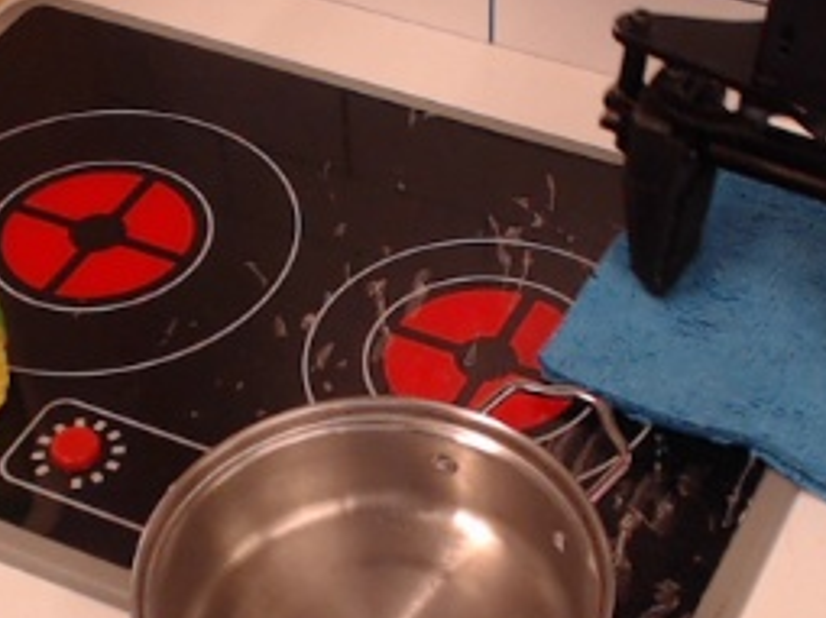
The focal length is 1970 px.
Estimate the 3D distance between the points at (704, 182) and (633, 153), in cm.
2.8
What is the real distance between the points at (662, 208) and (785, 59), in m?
0.050
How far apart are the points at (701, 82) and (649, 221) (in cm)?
3.5
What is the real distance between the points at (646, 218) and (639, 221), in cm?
0.2
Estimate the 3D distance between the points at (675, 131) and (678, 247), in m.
0.039
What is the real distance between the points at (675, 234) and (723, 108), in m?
0.033
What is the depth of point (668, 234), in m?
0.479
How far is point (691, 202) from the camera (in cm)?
48.6
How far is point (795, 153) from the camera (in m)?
0.460
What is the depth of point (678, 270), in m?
0.498
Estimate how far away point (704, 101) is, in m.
0.476
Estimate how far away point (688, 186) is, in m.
0.485
